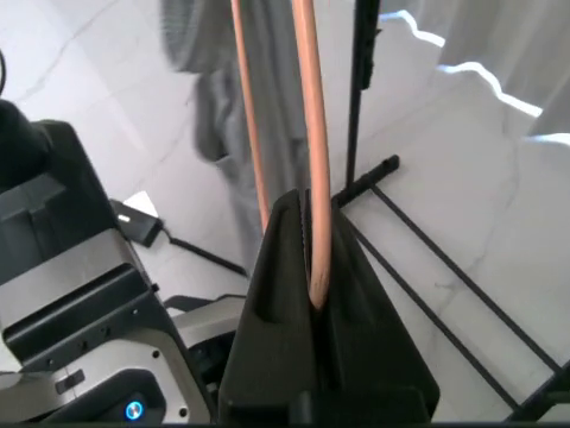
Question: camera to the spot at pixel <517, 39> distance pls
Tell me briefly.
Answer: The distance between the lens and the spot at pixel <517, 39> is 1209 millimeters.

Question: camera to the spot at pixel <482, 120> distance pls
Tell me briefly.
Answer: The distance between the lens and the spot at pixel <482, 120> is 1314 millimeters.

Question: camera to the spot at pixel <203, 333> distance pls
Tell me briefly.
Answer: The distance between the lens and the spot at pixel <203, 333> is 802 millimeters.

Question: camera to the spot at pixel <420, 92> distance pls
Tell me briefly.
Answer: The distance between the lens and the spot at pixel <420, 92> is 1399 millimeters.

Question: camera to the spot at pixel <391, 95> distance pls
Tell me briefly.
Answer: The distance between the lens and the spot at pixel <391, 95> is 1407 millimeters.

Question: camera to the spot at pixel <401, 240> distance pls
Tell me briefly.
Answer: The distance between the lens and the spot at pixel <401, 240> is 1154 millimeters.

